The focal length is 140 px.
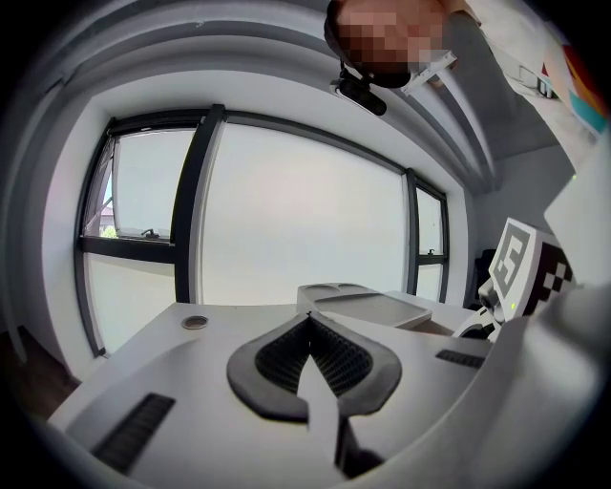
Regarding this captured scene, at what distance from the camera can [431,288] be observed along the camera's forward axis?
1.317 metres

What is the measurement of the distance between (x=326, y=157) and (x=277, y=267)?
0.816m

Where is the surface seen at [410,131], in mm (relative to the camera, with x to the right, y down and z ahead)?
(799, -869, 796)

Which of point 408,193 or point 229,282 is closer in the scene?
point 229,282

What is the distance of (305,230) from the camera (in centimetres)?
84.8

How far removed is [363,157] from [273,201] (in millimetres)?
839

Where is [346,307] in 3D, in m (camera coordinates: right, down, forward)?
(0.071, 0.114, 0.242)

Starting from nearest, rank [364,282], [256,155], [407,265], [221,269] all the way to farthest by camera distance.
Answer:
[221,269], [256,155], [364,282], [407,265]

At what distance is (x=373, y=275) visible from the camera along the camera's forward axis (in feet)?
3.381

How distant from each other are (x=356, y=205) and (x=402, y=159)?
680mm

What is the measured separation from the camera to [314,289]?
12.84 inches

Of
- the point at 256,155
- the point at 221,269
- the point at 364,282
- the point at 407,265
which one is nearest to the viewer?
the point at 221,269

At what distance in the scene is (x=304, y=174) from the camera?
0.856 metres

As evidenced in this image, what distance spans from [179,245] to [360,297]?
2.488 ft

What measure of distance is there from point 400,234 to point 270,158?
120.2 cm

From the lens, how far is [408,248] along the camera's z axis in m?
1.156

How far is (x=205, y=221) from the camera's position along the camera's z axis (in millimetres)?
666

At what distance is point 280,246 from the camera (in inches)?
31.35

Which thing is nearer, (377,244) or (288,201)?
(288,201)

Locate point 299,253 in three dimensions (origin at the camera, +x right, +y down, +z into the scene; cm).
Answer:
(-4.1, 5.7, 83.4)

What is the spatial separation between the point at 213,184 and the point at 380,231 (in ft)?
3.874

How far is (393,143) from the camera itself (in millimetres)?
864

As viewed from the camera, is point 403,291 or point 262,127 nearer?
point 262,127
